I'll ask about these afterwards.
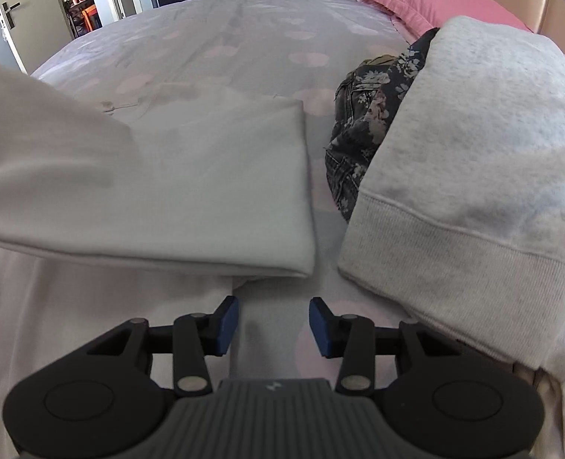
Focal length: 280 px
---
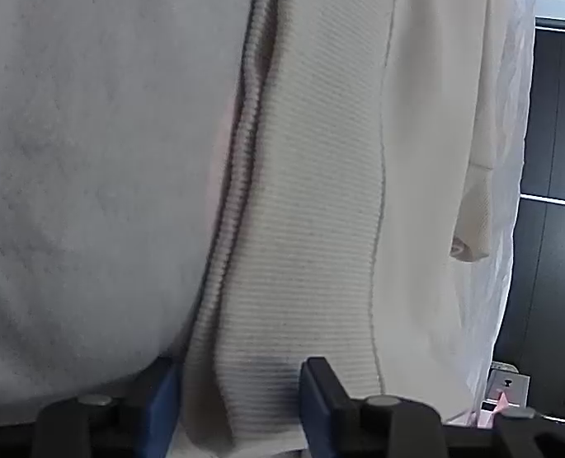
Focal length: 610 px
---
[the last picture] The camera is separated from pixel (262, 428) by 6 inches.
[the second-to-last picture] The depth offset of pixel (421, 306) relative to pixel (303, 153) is -3 inches.
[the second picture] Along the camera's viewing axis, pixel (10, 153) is 4 inches out.
